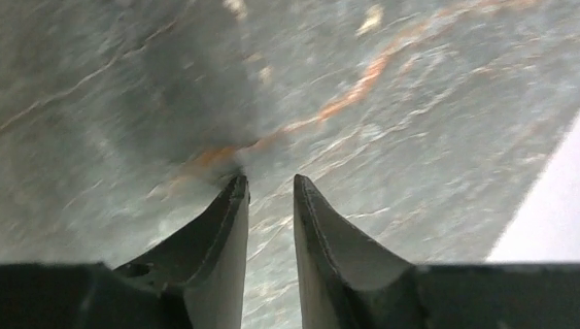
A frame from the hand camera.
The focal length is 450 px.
I'm checking: pixel (537, 220) further than 58 centimetres from the camera?

No.

Of pixel (318, 102) and pixel (558, 76), which sits deeper in the scene?

Pixel (558, 76).

Which is nearest the camera out of pixel (11, 30) and pixel (82, 224)?

Pixel (11, 30).

Measure pixel (318, 102) to pixel (11, 30), straight line.

9.0 centimetres.

Is the gap between the camera and pixel (311, 1) smaller than 19 centimetres?

Yes.

Guess how far pixel (356, 44) is from the lens.

14.1 centimetres.

How far is it from pixel (82, 224) over to pixel (537, 220)?

31.6 centimetres.

Estimate the real-world distance between pixel (311, 1) and pixel (356, 44).

2.5 centimetres.

